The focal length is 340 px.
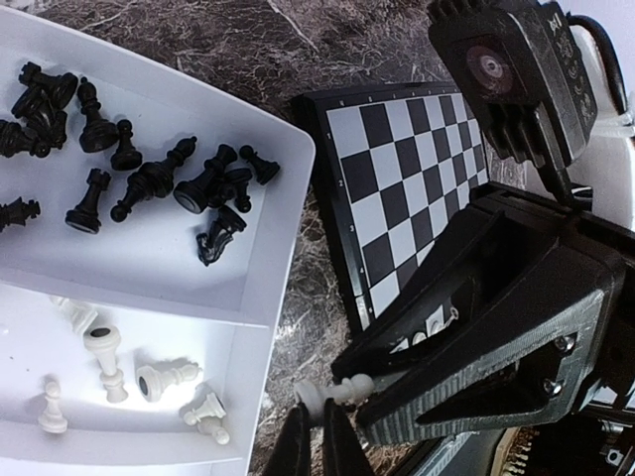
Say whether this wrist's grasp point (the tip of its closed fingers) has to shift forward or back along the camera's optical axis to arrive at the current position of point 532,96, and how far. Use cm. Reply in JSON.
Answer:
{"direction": "back", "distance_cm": 2.4}

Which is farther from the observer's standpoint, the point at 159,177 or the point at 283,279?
the point at 283,279

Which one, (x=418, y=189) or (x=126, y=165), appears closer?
(x=126, y=165)

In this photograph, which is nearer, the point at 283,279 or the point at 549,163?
the point at 549,163

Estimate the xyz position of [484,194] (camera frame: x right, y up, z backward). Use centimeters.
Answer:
(7.6, 1.9, -13.4)

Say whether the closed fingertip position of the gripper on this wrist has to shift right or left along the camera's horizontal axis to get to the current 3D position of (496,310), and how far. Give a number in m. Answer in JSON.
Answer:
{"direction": "right", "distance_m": 0.049}

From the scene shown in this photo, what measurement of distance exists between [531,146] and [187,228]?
15.7cm

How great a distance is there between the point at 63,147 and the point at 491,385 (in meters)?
0.20

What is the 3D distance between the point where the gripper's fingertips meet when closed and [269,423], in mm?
145

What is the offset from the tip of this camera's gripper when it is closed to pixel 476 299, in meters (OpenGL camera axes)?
(0.060, 0.032, -0.022)

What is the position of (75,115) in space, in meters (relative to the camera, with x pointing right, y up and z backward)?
(-0.110, 0.058, -0.128)

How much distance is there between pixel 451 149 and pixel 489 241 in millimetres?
246

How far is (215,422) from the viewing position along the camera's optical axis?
0.564ft

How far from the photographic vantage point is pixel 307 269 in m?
0.23

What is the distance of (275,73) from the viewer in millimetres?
201

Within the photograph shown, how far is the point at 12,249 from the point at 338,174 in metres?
0.19

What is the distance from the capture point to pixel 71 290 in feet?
0.40

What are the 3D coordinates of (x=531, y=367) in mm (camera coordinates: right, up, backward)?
(75, -43, -92)

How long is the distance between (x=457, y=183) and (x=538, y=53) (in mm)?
289

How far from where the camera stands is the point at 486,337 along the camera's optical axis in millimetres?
80

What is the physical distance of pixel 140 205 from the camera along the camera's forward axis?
15.3 cm

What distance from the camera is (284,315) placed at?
0.22 metres

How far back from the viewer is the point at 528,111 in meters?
0.07

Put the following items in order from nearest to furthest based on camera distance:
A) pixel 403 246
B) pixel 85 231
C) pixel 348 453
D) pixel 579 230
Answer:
pixel 348 453
pixel 579 230
pixel 85 231
pixel 403 246

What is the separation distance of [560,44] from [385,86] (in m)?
0.20

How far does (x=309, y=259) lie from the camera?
22.7 centimetres

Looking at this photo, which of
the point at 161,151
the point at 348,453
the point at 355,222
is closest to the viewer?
the point at 348,453
